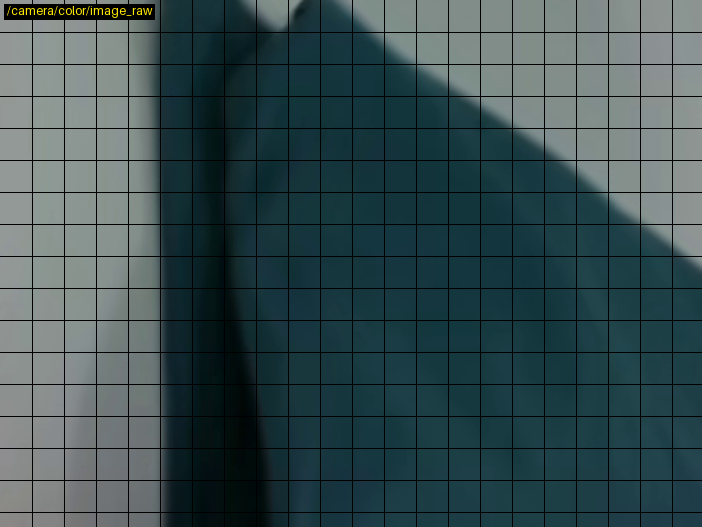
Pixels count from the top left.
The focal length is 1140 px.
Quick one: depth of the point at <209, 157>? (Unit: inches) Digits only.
12.2

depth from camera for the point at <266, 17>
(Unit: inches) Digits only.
14.7

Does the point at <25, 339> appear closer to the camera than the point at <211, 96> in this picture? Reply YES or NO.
YES.

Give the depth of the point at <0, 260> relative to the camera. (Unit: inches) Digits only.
9.4

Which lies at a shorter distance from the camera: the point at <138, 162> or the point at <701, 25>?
point at <138, 162>

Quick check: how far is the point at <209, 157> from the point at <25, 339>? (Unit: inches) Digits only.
3.7

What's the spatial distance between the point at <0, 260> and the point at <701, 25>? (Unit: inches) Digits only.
26.3

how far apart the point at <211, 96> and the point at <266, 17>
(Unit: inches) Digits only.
2.3

